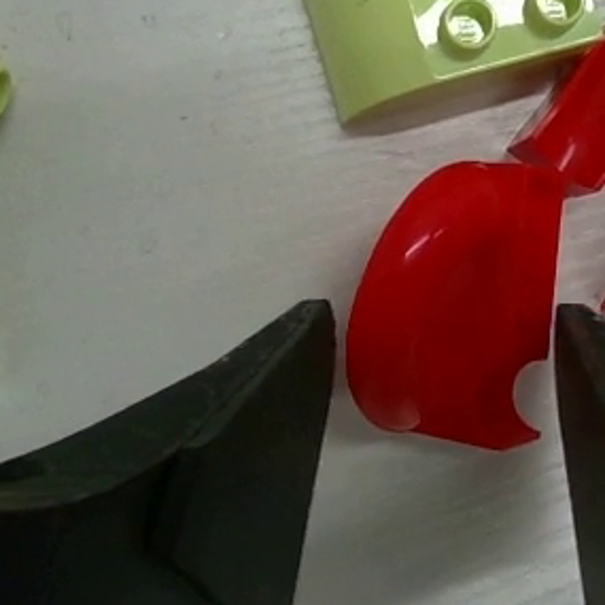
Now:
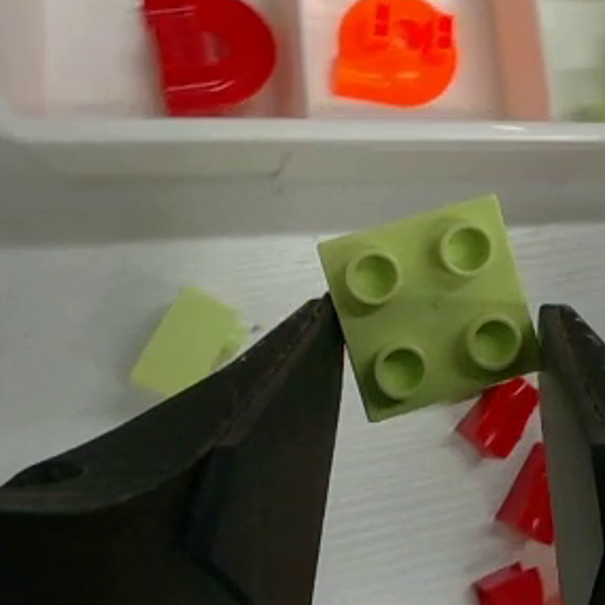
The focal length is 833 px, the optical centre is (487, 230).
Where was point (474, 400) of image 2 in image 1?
[539, 95]
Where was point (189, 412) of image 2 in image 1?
on the gripper
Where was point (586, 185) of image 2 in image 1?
out of view
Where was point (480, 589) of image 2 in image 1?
hidden
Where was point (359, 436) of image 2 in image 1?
[332, 173]
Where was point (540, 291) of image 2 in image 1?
out of view
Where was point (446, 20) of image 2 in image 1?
out of view
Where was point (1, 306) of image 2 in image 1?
out of view
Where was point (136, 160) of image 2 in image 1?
out of view
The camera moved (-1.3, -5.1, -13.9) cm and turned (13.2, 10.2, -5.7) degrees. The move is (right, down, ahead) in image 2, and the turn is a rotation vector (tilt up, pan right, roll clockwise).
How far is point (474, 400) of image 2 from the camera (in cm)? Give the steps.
In image 1: (539, 95)
Lens distortion: small
Without the rotation = (539, 95) rotated by (-13.2, -10.2, 5.7) degrees = (394, 287)
Shift in y = 287 − 400 = -113 px
Pixels from centre = 287 − 230 = 57 px
Depth = (focal length × move down − pixels from centre × move ahead) ÷ shift = (833 × (-5.1) − 57 × (-13.9)) ÷ (-113) = (-4248.3 − (-792.3)) ÷ (-113) = -3456 ÷ (-113) = 30.6 cm
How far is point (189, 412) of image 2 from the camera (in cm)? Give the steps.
In image 1: it moves with the camera, so can't triangulate
Estimated depth ≈ 9.3 cm
